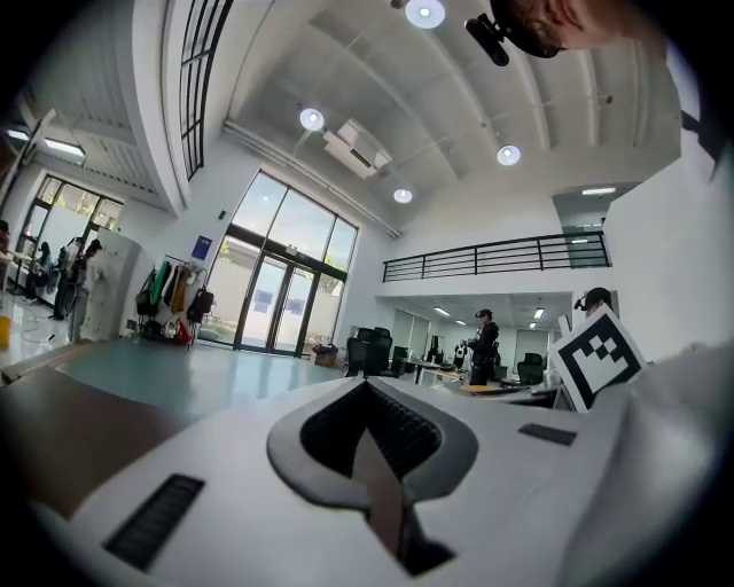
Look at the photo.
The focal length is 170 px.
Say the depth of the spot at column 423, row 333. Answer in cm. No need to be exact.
774 centimetres.

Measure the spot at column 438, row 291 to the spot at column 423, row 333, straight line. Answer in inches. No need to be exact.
156 inches.

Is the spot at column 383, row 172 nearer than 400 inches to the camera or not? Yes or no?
Yes.

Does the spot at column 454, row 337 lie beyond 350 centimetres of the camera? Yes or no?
Yes.

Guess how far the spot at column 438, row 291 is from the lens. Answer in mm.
4356 millimetres.

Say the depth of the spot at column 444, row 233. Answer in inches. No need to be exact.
189 inches.

